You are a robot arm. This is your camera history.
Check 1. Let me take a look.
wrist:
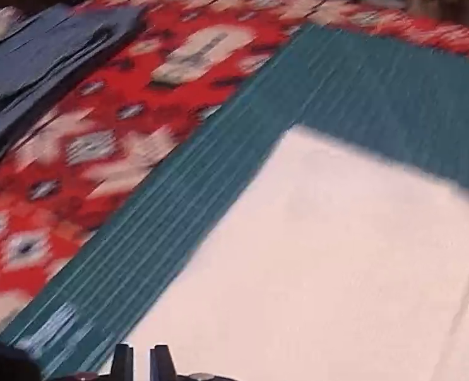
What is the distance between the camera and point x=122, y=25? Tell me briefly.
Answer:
Close to 48.9 centimeters.
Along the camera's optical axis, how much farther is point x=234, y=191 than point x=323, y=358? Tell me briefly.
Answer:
Approximately 11.6 centimeters.
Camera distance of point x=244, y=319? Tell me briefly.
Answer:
Depth: 19.6 centimeters.
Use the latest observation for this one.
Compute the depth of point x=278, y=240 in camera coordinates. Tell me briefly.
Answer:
Maybe 22.5 centimeters.
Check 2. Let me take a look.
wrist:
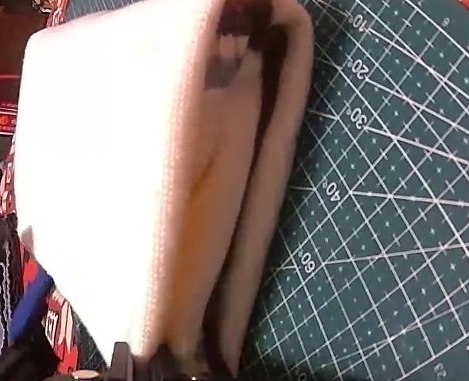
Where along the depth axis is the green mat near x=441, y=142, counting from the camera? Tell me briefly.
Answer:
Roughly 10.7 centimeters from the viewpoint.
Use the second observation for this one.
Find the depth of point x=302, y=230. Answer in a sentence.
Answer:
The depth is 14.5 centimeters.
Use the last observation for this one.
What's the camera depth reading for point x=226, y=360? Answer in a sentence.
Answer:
It's 15.1 centimeters away.
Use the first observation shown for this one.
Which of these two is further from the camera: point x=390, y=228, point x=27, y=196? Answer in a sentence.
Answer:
The farther one is point x=27, y=196.
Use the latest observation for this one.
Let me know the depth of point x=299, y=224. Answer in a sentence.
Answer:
Point x=299, y=224 sits about 14.5 centimeters away.
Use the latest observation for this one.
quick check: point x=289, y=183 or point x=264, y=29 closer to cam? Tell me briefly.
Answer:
point x=264, y=29
